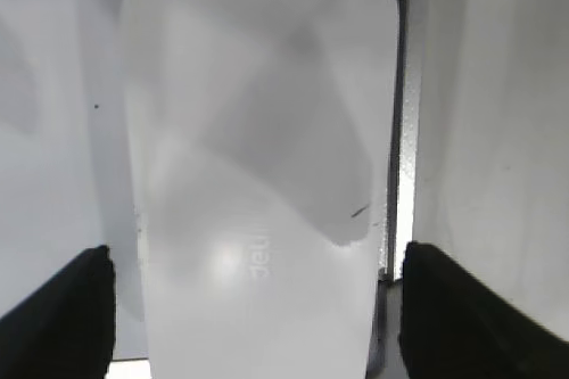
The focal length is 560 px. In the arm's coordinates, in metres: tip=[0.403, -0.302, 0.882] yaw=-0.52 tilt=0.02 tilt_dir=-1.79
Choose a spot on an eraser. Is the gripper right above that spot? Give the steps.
Eraser: pixel (258, 180)
Where the gripper would land: (252, 214)
Gap right in the image ~ 0.002 m
Gap up in the image ~ 0.009 m
Image right, in the arm's axes = (cos(yaw), sin(yaw)) = (cos(-0.52), sin(-0.52)) = (0.868, -0.497)
Image up, in the arm's axes = (-sin(yaw), cos(yaw)) = (0.497, 0.868)
Move = gap right * image right + gap up * image up = 0.002 * (0.868, -0.497) + 0.009 * (0.497, 0.868) = (0.006, 0.007) m
New position = tip + move = (0.403, -0.302) + (0.006, 0.007) = (0.409, -0.295) m
Length of the move = sqrt(0.006**2 + 0.007**2) = 0.009 m
Lined up (within 0.02 m)? 0.009 < 0.02, so yes
